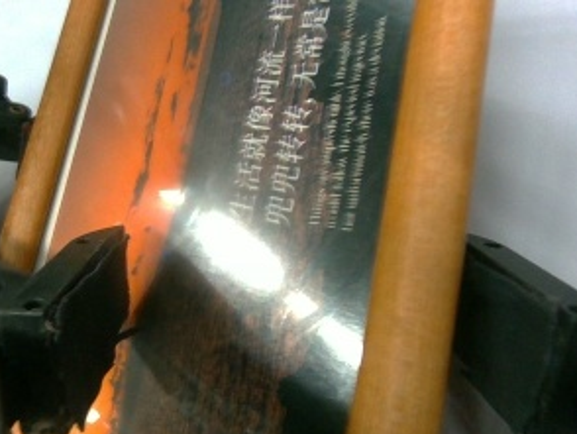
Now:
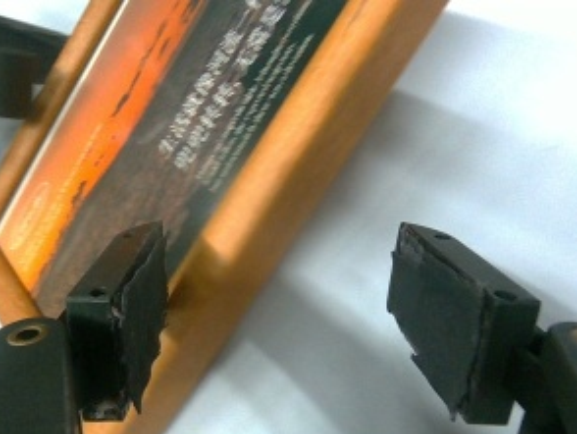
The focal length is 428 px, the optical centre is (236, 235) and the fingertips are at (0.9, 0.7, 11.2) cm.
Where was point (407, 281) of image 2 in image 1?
[136, 425]
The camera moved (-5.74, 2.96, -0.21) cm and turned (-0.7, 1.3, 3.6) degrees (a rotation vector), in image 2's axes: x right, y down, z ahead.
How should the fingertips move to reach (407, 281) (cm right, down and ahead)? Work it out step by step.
In image 1: (136, 425)
Lens distortion: small
Corrected for the turn = (136, 425) rotated by (0.7, -1.3, -3.6) degrees = (138, 426)
Parallax in x = 138 − 407 = -269 px
Pixels from centre = 138 − 236 = -98 px
Depth = (focal length × move right − pixels from centre × move ahead) / parallax = (428 × (-5.74) − (-98) × (-0.21)) / (-269) = (-2456.72 − 20.58) / (-269) = -2477.3 / (-269) = 9.2 cm
Right of the camera = (x − centre x) × depth / focal length = (407 − 236) × 9.2 / 428 = 3.7 cm
Down from the camera = (y − centre y) × depth / focal length = (281 − 235) × 9.2 / 428 = 1.0 cm
Offset = (right, down, depth) − fingertips = (3.7, 1.0, 9.2) − (0.9, 0.7, 11.2) = (2.8, 0.3, -2.0) cm
Between the fingers? maybe
